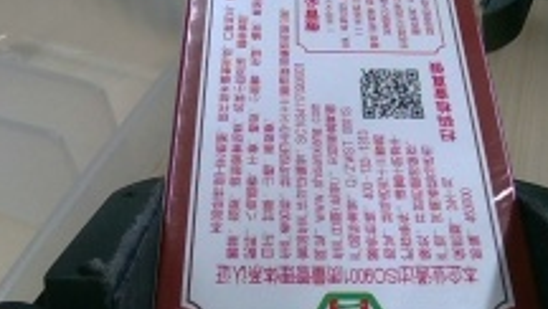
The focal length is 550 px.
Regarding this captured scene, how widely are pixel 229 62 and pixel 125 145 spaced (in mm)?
117

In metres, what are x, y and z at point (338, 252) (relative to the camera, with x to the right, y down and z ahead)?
(0.009, 0.014, 0.079)

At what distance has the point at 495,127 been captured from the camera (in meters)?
0.089

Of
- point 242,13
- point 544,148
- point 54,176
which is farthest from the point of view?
point 544,148

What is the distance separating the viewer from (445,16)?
0.102 metres

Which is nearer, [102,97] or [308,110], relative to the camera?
[308,110]

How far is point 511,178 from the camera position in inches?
3.33

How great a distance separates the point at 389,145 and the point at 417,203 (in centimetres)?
1.1

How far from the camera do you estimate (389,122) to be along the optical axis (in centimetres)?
9.0

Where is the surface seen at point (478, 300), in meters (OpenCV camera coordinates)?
(0.029, 0.020, 0.075)

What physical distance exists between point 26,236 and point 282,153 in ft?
0.572

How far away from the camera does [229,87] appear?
0.094 m

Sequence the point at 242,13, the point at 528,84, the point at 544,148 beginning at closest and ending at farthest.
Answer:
the point at 242,13 → the point at 544,148 → the point at 528,84

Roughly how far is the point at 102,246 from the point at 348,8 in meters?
0.062

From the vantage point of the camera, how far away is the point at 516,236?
80 mm

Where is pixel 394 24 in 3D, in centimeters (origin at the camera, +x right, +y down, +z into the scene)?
(2.2, -2.4, 10.1)

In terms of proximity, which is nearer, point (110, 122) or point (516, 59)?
point (110, 122)

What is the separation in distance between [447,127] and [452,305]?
0.096 ft

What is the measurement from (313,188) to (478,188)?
0.083 ft

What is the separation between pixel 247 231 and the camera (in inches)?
3.16

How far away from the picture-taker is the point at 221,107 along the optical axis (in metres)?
0.091

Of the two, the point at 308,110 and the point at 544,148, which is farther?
the point at 544,148

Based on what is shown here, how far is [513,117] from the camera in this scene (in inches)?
11.27
